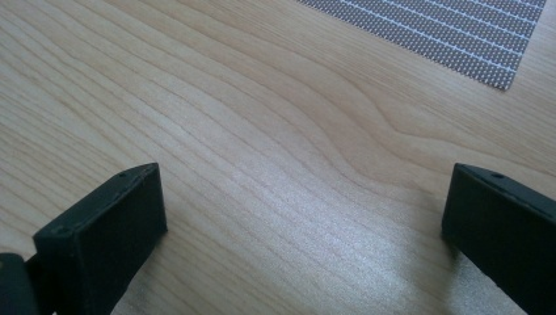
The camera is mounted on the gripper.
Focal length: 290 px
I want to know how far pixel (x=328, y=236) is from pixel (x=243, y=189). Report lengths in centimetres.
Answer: 3.4
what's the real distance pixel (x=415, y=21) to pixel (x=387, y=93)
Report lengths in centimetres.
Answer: 5.0
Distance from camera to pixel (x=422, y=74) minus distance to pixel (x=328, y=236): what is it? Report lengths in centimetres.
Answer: 3.1
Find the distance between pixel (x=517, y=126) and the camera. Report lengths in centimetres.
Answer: 11.4
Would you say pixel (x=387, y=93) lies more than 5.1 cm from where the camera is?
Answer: yes
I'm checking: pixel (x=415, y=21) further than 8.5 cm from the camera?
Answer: yes
